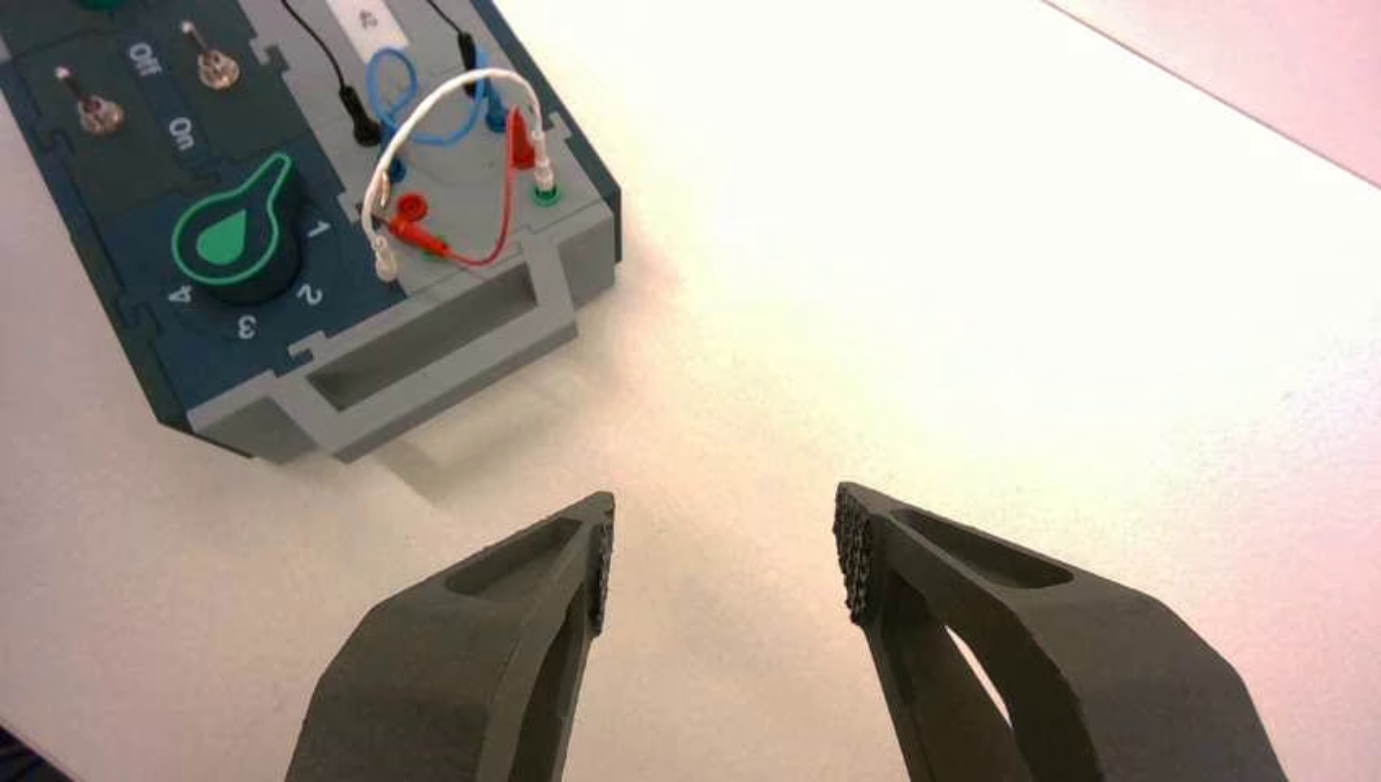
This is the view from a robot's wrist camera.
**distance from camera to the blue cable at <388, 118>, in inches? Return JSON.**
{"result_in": 12.8}

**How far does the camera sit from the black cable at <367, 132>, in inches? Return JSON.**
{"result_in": 12.6}

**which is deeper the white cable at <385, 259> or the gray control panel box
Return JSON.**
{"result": "gray control panel box"}

